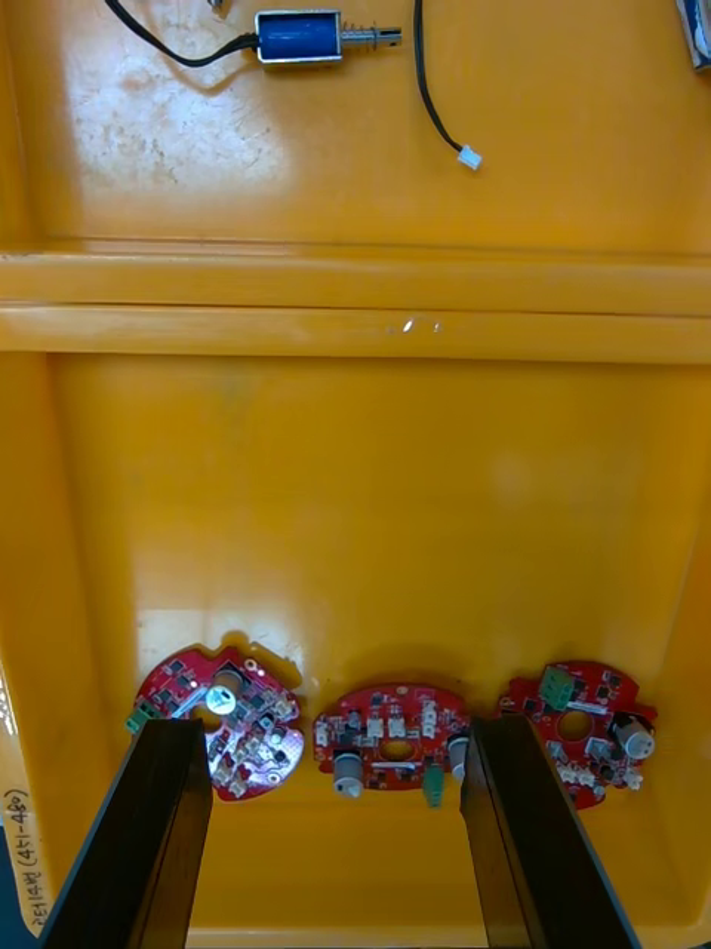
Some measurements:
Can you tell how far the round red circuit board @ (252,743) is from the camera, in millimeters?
Close to 305 millimeters.
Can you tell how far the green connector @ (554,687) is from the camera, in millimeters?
Close to 301 millimeters.
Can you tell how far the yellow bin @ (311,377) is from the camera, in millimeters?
Close to 253 millimeters.
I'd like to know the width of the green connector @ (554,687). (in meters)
The green connector @ (554,687): about 0.017 meters.
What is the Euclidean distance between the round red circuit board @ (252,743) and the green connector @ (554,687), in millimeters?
Straight line: 161 millimeters.
